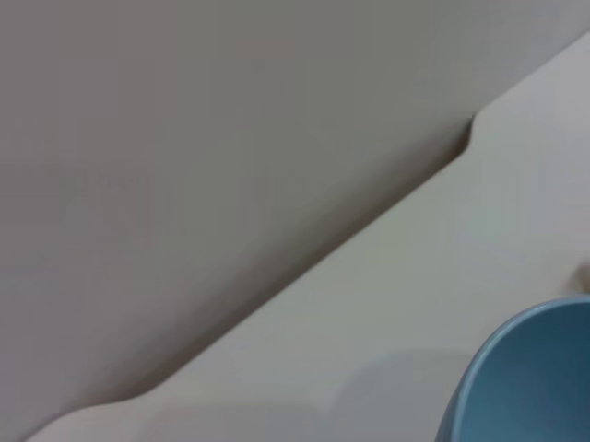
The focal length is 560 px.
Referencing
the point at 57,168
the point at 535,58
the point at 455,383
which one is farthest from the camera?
the point at 535,58

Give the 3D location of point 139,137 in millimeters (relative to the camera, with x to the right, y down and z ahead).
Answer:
(-68, -39, 258)

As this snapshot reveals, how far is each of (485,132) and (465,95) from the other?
0.135 ft

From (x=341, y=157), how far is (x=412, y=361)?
143 mm

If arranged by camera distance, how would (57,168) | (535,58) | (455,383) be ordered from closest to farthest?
1. (57,168)
2. (455,383)
3. (535,58)

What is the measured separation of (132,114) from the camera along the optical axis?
0.813 ft

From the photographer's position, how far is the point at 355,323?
36.9 centimetres

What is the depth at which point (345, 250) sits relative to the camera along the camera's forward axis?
1.342 ft

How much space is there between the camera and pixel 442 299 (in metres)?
0.377

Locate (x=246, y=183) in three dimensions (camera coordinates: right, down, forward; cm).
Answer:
(-2.5, -2.4, 33.3)

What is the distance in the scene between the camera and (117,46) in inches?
8.82

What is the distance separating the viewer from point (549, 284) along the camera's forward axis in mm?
380

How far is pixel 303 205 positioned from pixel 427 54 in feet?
0.437

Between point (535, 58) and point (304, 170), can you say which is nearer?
point (304, 170)

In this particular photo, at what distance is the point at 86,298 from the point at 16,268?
4.9cm

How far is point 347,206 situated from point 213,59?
20.2 centimetres

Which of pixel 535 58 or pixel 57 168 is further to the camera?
pixel 535 58

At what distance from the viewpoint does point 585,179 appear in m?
0.441

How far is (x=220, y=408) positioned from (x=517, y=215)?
255 millimetres

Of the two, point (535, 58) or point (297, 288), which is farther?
point (535, 58)

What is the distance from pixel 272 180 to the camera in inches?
13.72

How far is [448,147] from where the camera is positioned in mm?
500

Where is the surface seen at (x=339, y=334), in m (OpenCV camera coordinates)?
(0.033, 0.072, 0.365)
